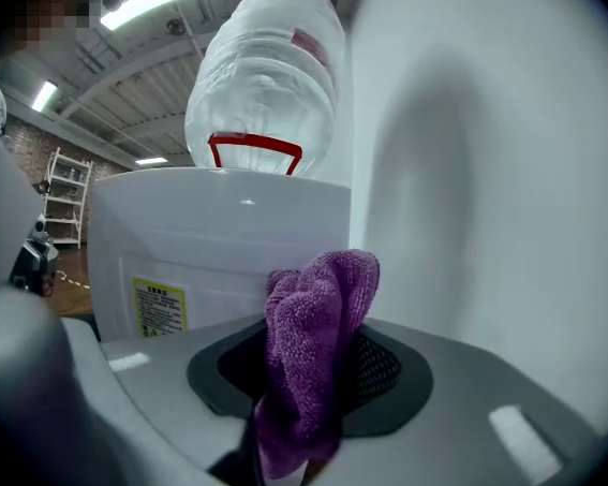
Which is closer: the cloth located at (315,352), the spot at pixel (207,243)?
The cloth located at (315,352)
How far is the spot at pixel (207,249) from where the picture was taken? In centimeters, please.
Approx. 12.3 cm
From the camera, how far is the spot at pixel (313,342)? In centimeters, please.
Approx. 6.7 cm
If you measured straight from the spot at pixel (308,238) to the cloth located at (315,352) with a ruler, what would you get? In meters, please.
Approx. 0.080 m
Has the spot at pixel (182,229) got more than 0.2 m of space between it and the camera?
No
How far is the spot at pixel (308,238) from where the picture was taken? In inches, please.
Approx. 4.9 in
